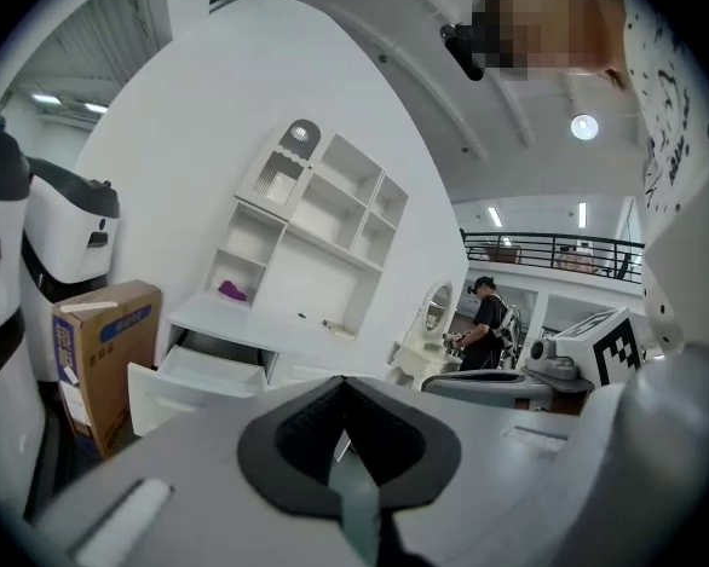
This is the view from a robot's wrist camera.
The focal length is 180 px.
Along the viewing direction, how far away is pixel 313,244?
119.9 centimeters
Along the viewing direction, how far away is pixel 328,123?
87.5 centimeters
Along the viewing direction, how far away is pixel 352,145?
98.7 centimeters
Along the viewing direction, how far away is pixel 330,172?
118.5 centimeters
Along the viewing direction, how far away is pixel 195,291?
83.4 centimeters
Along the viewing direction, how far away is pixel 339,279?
134.3 centimeters
